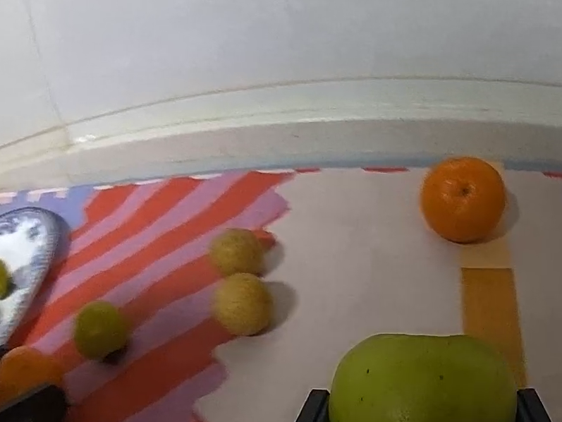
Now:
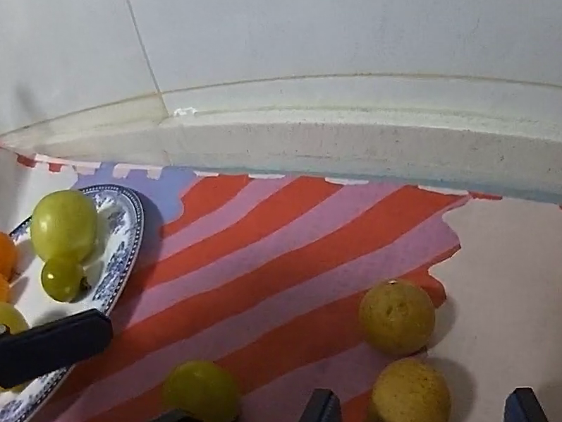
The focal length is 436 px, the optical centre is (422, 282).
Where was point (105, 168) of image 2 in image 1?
[21, 195]
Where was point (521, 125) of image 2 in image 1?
[328, 112]
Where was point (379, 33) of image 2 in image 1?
[222, 58]
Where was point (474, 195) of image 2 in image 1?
[299, 170]
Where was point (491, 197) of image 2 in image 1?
[312, 170]
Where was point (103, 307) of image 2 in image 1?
[28, 297]
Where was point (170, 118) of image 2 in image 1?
[73, 146]
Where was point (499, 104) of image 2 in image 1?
[312, 99]
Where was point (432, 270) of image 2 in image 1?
[268, 227]
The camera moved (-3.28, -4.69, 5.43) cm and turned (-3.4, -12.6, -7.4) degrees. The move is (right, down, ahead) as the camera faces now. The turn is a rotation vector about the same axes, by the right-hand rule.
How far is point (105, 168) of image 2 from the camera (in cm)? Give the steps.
Match in image 1: (21, 195)
Lens distortion: too large to triangulate
Estimated depth ≈ 27.1 cm
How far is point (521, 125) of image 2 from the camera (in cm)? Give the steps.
Match in image 1: (328, 112)
Lens distortion: too large to triangulate
Estimated depth ≈ 18.2 cm
